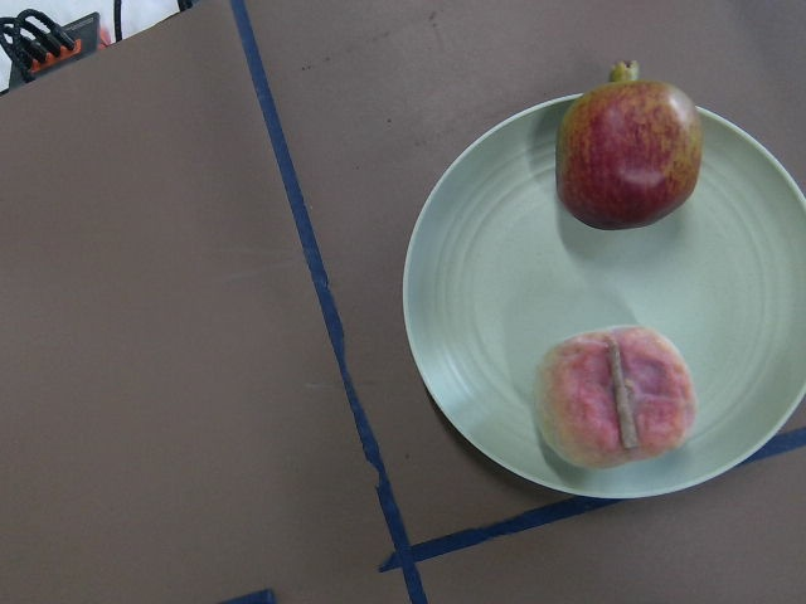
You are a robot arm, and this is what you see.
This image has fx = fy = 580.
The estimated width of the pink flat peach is 7.2 centimeters.
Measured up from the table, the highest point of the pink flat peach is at 7.6 centimeters.
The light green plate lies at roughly 35.7 centimeters from the camera.
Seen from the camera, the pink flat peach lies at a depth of 27.4 centimeters.
